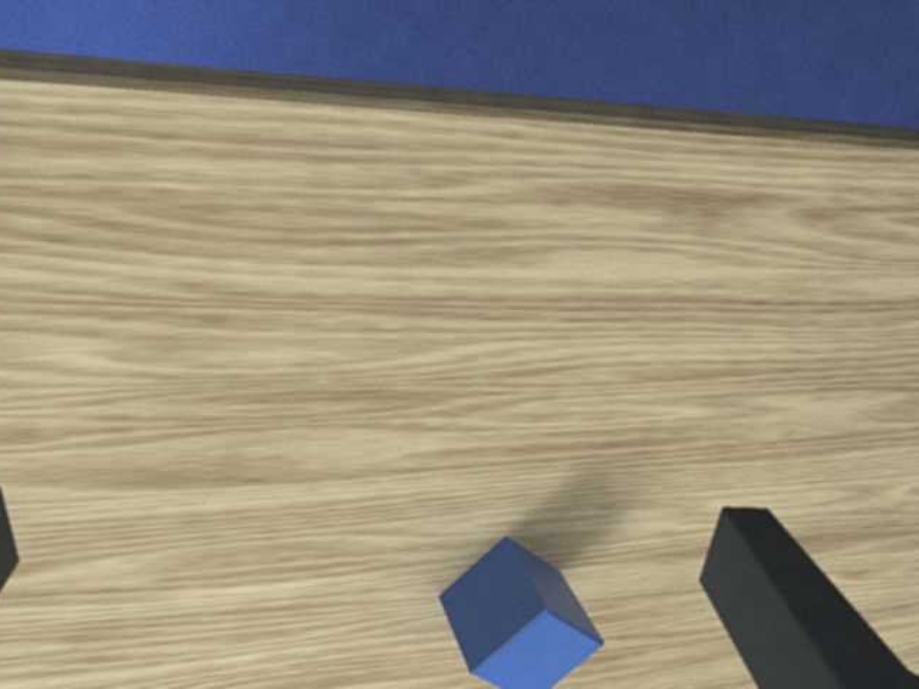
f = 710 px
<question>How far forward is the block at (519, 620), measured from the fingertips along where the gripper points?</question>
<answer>That'd be 7.9 cm.</answer>
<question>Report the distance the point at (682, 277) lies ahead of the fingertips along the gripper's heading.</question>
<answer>11.4 cm forward.</answer>
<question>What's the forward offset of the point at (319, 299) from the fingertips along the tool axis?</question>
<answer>8.8 cm from the fingertips.</answer>
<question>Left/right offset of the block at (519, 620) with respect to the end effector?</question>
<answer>4.6 cm right, roughly.</answer>
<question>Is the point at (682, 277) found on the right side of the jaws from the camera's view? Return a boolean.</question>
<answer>True</answer>
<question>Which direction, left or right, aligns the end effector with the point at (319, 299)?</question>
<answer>From what I can see, left.</answer>
